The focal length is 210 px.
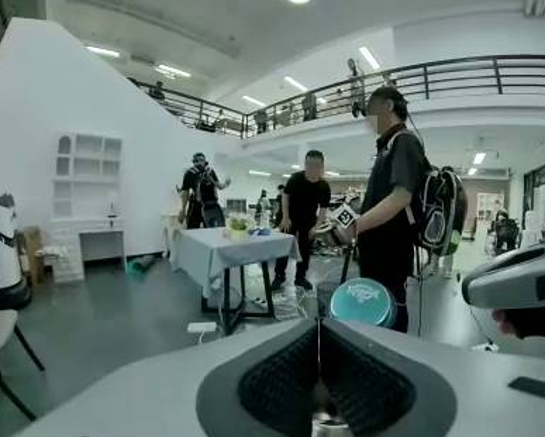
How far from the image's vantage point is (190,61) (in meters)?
6.84

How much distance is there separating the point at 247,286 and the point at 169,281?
1.10 metres

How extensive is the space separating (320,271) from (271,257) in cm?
196.8

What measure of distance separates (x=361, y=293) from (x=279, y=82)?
9.06 meters

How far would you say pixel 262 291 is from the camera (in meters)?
2.58

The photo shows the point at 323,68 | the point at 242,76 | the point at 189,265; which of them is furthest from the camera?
the point at 242,76

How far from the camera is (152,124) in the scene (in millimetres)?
3619

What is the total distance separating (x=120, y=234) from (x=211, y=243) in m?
2.60

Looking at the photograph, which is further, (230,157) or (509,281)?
(230,157)

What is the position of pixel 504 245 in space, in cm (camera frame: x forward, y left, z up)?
(285.1, -482.4, -62.2)

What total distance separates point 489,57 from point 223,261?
5436 mm

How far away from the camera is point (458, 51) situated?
2.57 metres

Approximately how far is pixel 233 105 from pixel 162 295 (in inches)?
372.29

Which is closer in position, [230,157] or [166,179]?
[166,179]

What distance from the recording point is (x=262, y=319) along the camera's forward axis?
6.339 ft

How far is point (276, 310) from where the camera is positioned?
83.70 inches

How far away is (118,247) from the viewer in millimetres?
3228

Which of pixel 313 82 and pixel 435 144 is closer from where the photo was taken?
pixel 435 144

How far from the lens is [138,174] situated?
3473 mm

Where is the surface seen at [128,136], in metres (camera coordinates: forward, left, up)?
(3.271, 2.465, 1.350)

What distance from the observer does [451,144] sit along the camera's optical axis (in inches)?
145.61

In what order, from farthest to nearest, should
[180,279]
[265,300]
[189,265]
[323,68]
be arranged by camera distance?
[323,68]
[180,279]
[265,300]
[189,265]

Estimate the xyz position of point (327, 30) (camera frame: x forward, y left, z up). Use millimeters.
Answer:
(4515, -1246, 5131)
